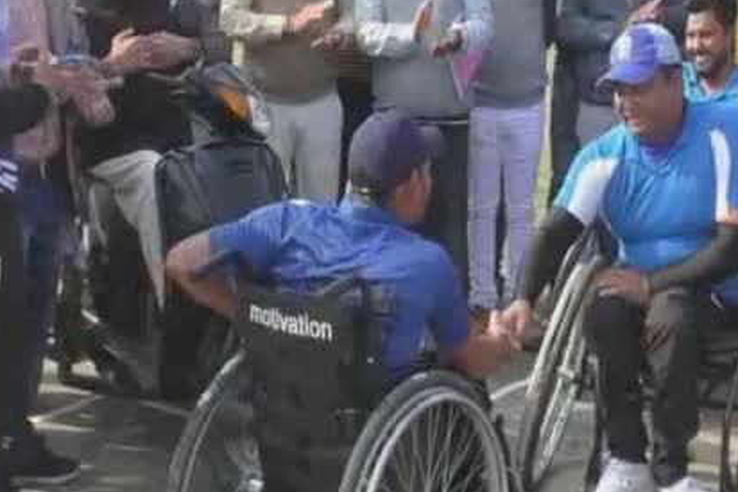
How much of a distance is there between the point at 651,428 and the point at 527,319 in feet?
1.96

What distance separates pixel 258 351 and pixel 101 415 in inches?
81.8

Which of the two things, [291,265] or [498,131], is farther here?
[498,131]

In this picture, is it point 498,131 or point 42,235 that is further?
point 498,131

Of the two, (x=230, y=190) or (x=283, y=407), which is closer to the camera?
(x=283, y=407)

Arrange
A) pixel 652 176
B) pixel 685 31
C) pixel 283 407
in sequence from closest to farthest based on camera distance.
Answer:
pixel 283 407, pixel 652 176, pixel 685 31

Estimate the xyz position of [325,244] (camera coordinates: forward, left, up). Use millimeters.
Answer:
(3396, 101, 4)

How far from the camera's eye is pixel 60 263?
4516 millimetres

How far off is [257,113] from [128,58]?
54 cm

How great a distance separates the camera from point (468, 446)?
11.7 ft

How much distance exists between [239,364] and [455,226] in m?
2.64

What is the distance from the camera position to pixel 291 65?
559 cm

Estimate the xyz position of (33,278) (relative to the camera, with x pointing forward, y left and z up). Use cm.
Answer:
(437, 99, -9)

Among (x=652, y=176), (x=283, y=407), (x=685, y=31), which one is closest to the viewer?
(x=283, y=407)

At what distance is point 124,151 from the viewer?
4706 millimetres

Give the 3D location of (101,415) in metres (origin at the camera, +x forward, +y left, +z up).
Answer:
(5.32, 0.96, -0.61)

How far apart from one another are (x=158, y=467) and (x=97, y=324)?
1.67ft

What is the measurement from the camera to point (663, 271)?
4.13 m

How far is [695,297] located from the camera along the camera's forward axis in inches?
161

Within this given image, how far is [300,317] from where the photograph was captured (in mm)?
3296

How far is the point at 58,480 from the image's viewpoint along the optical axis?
4.72m

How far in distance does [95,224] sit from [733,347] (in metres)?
1.99

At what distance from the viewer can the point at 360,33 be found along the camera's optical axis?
18.5 ft
